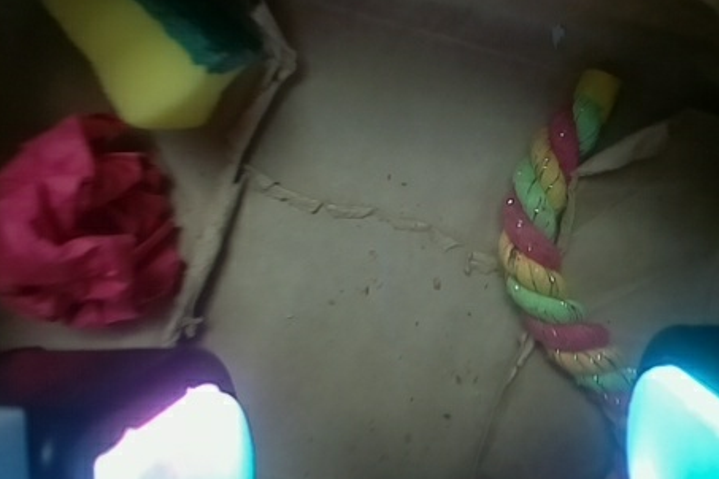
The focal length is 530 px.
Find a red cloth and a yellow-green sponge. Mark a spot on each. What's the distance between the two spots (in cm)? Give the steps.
Red cloth: pixel (78, 251), depth ≈ 12.7 cm
Yellow-green sponge: pixel (165, 37), depth ≈ 12.7 cm
Offset in the image plane ≈ 5.8 cm
Depth offset = 12.7 - 12.7 = 0.0 cm
Distance = sqrt(offset in the image plane^2 + depth offset^2) = sqrt(5.8^2 + 0.0^2) = 5.8 cm
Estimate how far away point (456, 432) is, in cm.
17.0
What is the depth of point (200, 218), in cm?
16.9
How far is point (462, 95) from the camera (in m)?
0.175
